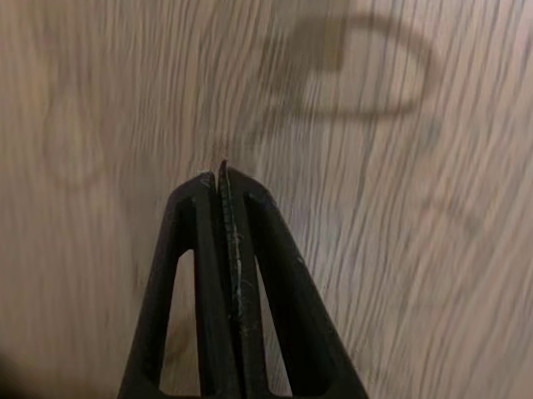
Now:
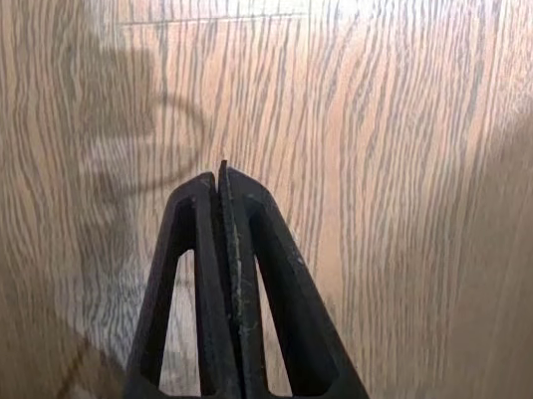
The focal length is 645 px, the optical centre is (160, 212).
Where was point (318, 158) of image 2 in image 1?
[529, 283]
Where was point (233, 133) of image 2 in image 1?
[429, 241]
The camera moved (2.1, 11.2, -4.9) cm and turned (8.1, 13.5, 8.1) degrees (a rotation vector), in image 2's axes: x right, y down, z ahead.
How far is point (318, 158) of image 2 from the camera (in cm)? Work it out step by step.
In image 1: (529, 283)
Lens distortion: too large to triangulate
Depth by eye ≈ 45.9 cm
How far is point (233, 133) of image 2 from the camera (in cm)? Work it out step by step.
In image 1: (429, 241)
Lens distortion: small
Corrected for the turn = (429, 241) rotated by (-8.1, -13.5, -8.1) degrees = (274, 303)
Parallax in y = 303 - 133 = 170 px
Pixels from centre = 303 - 212 = 91 px
Depth = (focal length · move down - pixels from centre · move ahead) / parallax = (645 · 11.2 - 91 · (-4.9)) / 170 = (7224 - (-445.9)) / 170 = 7669.9 / 170 = 45.1 cm
